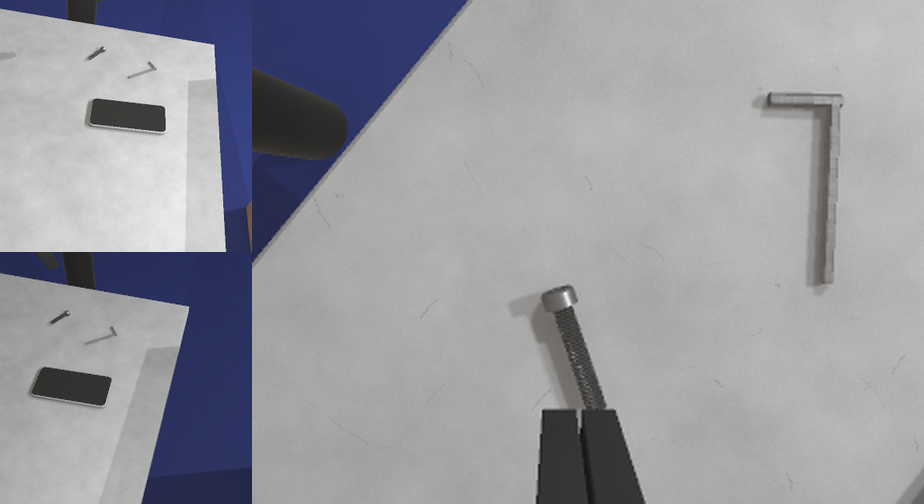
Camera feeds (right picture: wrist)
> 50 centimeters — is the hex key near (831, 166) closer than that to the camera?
yes
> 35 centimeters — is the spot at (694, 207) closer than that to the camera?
yes
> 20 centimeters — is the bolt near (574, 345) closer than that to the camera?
no
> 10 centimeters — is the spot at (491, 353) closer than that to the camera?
no
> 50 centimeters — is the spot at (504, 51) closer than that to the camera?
yes
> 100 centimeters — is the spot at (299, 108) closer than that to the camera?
yes
